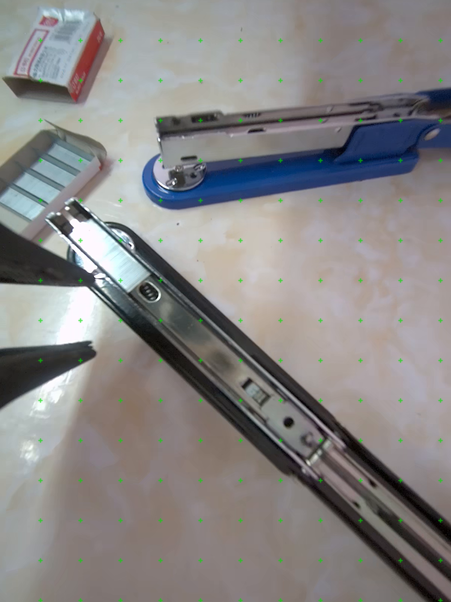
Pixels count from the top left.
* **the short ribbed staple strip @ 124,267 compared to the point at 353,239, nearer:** the short ribbed staple strip @ 124,267
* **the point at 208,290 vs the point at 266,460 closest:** the point at 266,460
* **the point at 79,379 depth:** 0.12 meters
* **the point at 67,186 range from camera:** 0.15 meters
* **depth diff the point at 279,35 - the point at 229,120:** 0.07 meters
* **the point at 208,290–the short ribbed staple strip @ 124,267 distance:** 0.04 meters
